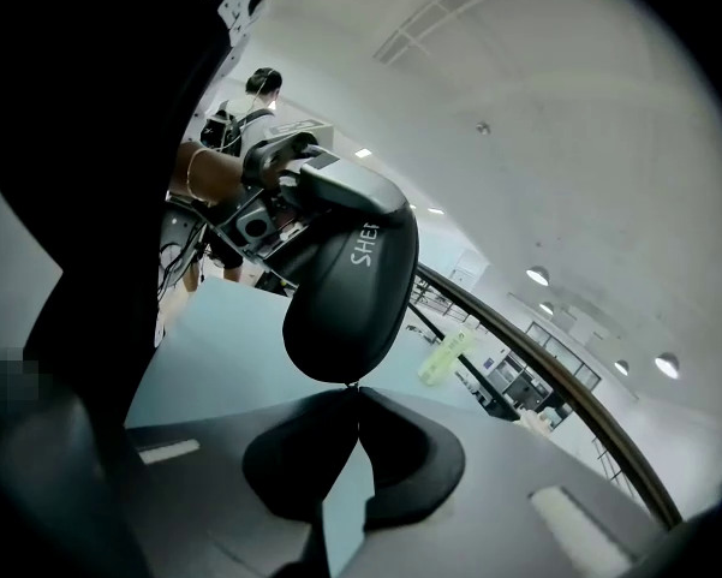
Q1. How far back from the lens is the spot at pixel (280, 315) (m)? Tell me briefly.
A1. Roughly 0.419 metres from the viewpoint.

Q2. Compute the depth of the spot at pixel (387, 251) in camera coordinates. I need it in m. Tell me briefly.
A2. Looks like 0.103 metres.

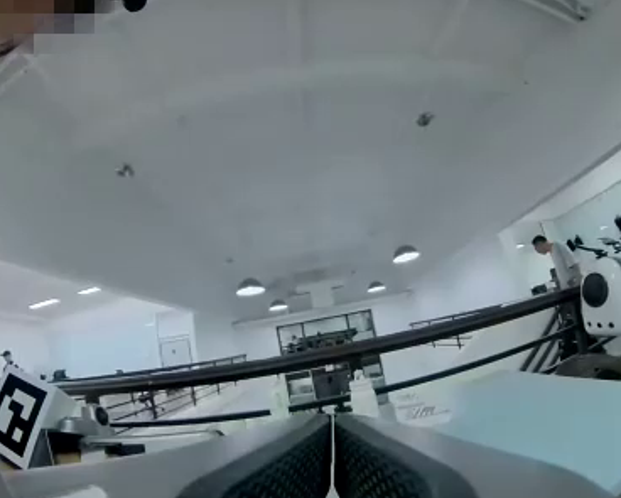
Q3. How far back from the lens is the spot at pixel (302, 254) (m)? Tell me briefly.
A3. Roughly 5.997 metres from the viewpoint.

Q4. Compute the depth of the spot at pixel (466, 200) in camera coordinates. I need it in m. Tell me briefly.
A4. Looks like 4.094 metres.

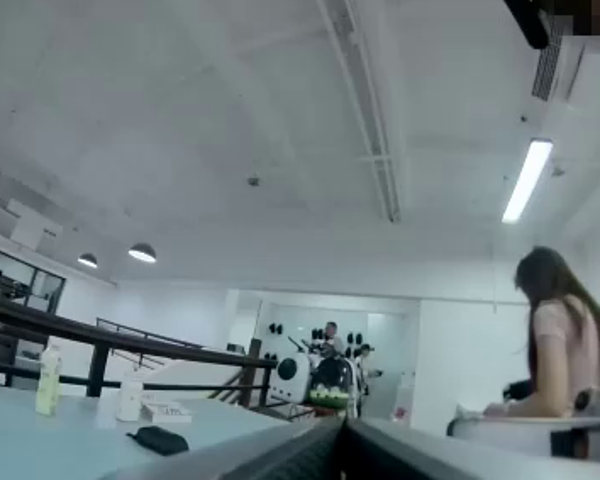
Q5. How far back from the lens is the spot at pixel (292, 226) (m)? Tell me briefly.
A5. Roughly 4.767 metres from the viewpoint.

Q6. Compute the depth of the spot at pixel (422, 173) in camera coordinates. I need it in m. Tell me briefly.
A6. Looks like 3.203 metres.

